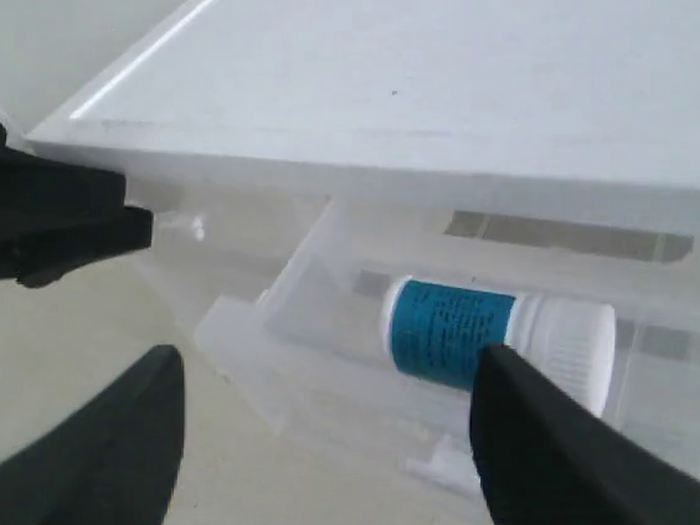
The camera depth at the surface at (66, 191) is 28.1 cm.
The camera depth at the surface at (411, 264) is 27.6 cm.
The segment joining the surface at (260, 266) and the surface at (649, 399) has a length of 20.0 cm.
The straight-line distance between the surface at (143, 503) and the surface at (411, 264) is 19.1 cm.
From the viewpoint of this photo, the surface at (649, 399) is 27.0 cm away.
Of the two, the surface at (143, 503) and the surface at (341, 523), the farther is the surface at (341, 523).
The surface at (260, 266) is at a depth of 34.4 cm.
